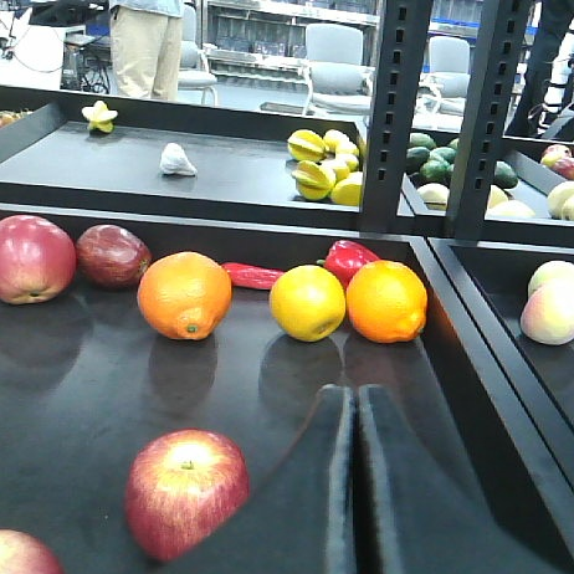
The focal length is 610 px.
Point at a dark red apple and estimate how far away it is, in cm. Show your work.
Position in the image: (114, 257)
Edge pixels: (94, 281), (127, 230)
Size in the image = sqrt((127 - 94)^2 + (281 - 230)^2) = 61 px
Real size ≈ 7.1 cm
Distance from the camera = focal length * real size / size in the image = 610 * 7.1 / 61 = 71.0 cm
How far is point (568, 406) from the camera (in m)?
0.638
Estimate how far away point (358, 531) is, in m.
0.106
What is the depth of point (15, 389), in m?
0.553
